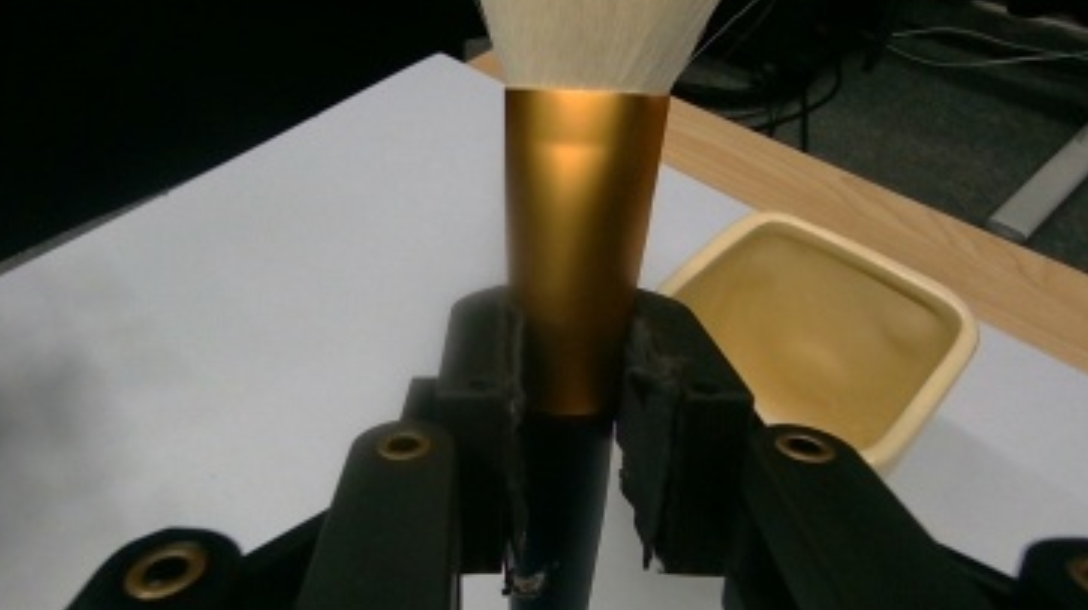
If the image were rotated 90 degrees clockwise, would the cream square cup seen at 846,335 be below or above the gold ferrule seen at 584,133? below
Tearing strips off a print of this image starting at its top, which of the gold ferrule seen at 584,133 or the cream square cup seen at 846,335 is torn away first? the gold ferrule
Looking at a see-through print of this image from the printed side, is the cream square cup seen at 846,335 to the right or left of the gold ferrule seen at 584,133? right
